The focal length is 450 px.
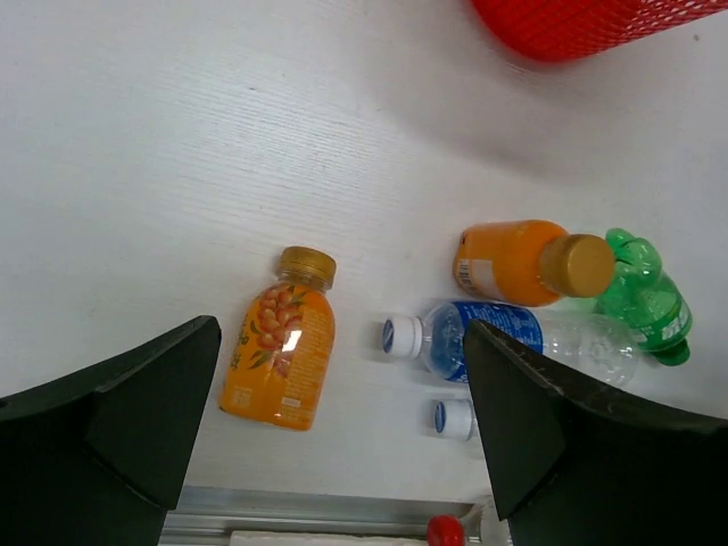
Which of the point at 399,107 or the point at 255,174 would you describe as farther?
the point at 399,107

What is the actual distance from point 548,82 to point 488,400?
359 millimetres

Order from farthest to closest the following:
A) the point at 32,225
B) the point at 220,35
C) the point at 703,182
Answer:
the point at 703,182 → the point at 220,35 → the point at 32,225

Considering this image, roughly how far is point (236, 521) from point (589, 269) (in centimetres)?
31.4

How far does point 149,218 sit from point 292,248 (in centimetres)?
10.1

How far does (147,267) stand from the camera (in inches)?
12.12

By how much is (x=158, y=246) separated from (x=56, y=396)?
0.246 metres

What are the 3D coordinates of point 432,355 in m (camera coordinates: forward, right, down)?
(0.330, 0.057, 0.058)

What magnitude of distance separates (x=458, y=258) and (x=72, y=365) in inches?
11.56

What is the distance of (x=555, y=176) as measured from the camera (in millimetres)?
394

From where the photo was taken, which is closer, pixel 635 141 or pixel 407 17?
pixel 407 17

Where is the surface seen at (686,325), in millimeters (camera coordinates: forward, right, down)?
(402, 301, 44)

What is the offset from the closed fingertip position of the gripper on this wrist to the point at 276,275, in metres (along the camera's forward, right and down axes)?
(0.183, -0.053, -0.018)

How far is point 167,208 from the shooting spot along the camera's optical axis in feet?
1.014

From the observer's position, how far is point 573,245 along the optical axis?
26.9 cm

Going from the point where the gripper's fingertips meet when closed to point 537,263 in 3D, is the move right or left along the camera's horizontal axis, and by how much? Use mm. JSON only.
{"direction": "right", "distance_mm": 125}

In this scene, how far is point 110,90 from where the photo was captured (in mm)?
295

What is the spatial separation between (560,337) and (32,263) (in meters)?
0.419

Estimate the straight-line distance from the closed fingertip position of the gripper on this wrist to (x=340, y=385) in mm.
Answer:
214

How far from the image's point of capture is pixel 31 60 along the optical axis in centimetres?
28.1

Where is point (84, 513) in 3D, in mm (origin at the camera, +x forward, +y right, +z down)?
(80, -49, 43)

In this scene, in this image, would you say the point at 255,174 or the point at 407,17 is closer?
the point at 255,174

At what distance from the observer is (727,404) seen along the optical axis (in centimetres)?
47.3

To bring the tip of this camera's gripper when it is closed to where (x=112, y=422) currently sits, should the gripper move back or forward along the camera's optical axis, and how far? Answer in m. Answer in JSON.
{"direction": "back", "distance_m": 0.062}

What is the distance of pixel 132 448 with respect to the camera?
95 mm

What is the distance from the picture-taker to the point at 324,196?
34.0 centimetres

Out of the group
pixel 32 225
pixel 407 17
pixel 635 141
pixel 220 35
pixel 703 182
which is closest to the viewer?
pixel 32 225
